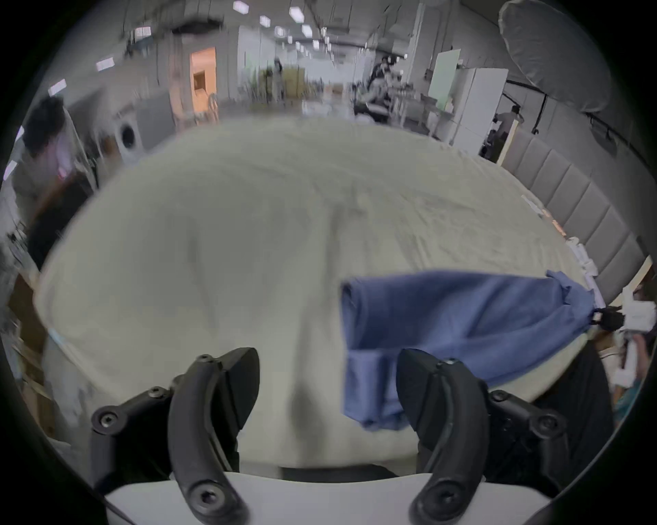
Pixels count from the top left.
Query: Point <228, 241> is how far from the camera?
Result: approximately 21.2 centimeters
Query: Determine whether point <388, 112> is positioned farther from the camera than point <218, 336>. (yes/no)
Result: yes
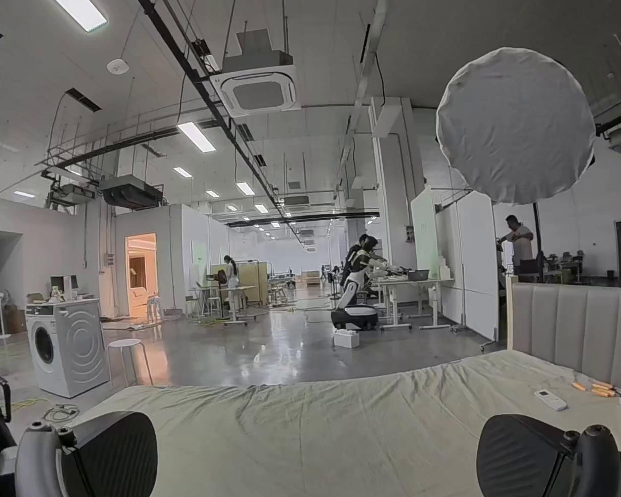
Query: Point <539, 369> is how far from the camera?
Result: approximately 87.9 centimeters
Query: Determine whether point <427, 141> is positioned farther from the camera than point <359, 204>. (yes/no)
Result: no
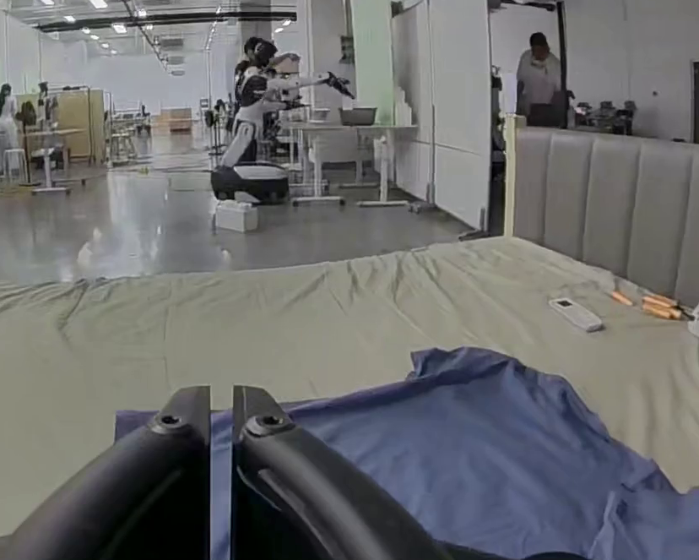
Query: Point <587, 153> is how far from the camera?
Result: approximately 119.6 centimeters
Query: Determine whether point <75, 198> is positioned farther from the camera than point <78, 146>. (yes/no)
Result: no
